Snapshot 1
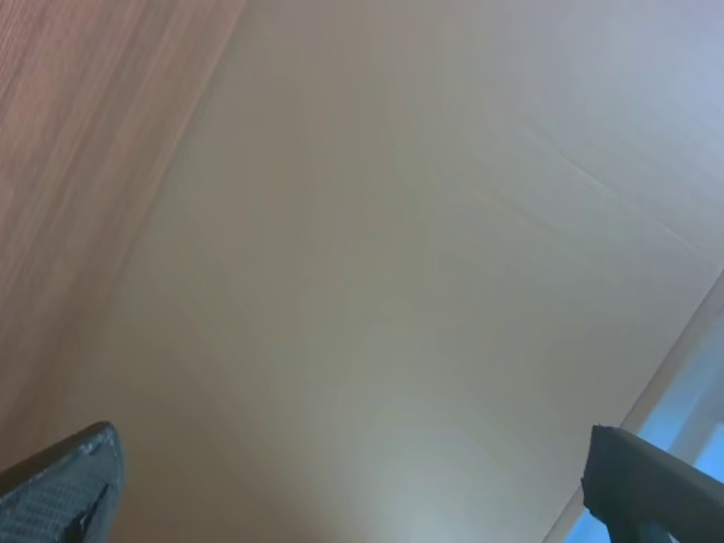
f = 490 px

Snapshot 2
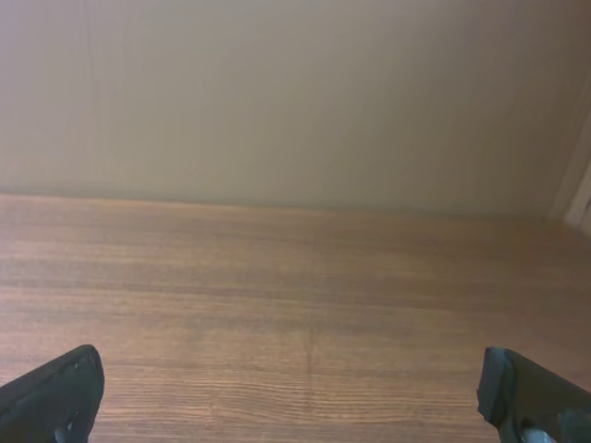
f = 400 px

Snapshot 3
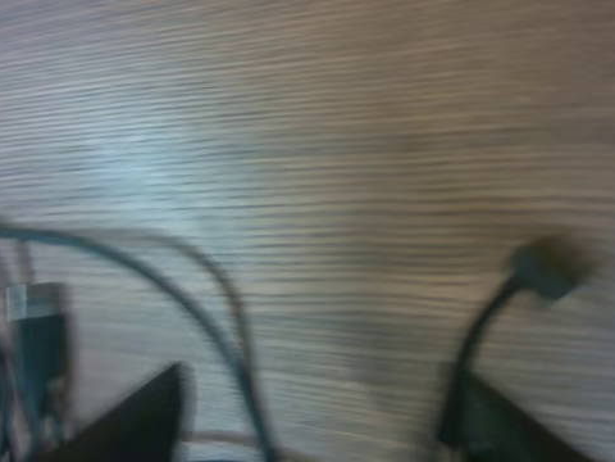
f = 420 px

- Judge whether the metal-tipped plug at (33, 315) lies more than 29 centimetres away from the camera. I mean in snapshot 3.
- no
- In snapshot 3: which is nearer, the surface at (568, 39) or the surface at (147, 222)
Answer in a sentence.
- The surface at (568, 39) is in front.
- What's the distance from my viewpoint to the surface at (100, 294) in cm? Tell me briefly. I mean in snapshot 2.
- Estimated at 40.6 centimetres.
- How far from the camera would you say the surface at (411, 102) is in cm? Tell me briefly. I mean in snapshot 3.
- Depth: 12.3 centimetres.
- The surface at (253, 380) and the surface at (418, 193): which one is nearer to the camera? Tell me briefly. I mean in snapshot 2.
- The surface at (253, 380), I think.
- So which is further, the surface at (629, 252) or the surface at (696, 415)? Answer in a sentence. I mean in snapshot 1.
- I think the surface at (696, 415).
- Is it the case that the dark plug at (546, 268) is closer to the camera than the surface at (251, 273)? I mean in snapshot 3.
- yes
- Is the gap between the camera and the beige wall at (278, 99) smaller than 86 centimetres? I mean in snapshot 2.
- yes
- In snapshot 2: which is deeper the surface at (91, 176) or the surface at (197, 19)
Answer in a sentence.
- The surface at (91, 176) is the farther one.
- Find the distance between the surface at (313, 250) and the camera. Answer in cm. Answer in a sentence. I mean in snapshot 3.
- That's 13.4 centimetres.
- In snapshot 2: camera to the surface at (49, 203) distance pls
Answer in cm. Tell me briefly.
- 58.7 centimetres or so.
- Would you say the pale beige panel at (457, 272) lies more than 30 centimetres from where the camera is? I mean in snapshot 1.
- yes
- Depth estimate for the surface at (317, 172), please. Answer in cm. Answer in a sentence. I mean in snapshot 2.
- The camera is 62.9 centimetres from the surface at (317, 172).
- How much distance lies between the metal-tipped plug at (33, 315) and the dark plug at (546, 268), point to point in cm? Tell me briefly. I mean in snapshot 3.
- 18.9 centimetres
